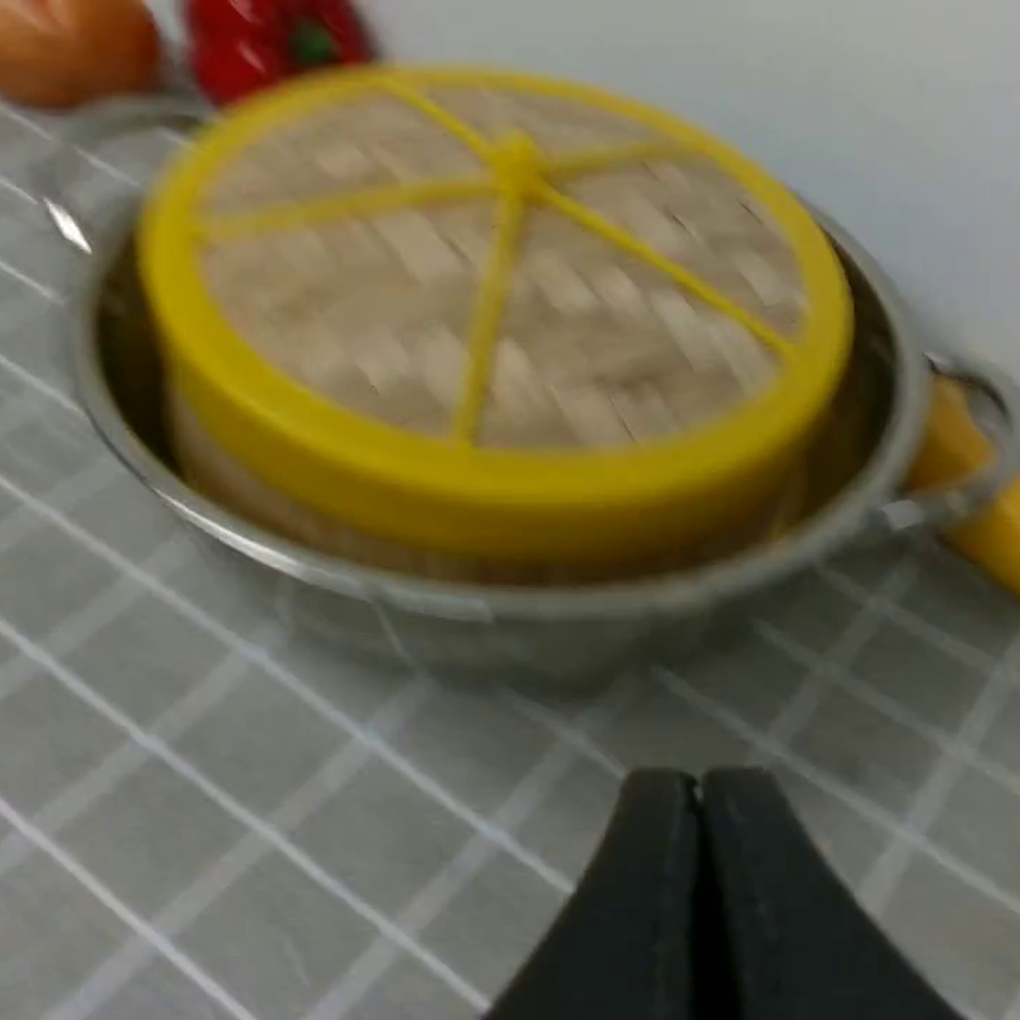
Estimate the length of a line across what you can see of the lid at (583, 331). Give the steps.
True size ≈ 21.8 cm
Endpoints: (143, 248), (838, 379)
Size in pixels = √((838 - 143)² + (379 - 248)²) = 707 px
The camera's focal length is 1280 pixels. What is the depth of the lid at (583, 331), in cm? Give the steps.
Depth = focal length × true size / size in pixels = 1280 × 21.8 / 707 = 39.5 cm
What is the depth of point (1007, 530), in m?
0.46
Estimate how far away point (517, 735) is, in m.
0.41
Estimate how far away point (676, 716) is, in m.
0.42
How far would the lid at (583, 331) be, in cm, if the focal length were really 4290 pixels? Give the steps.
Depth = focal length × true size / size in pixels = 4290 × 21.8 / 707 = 132.3 cm
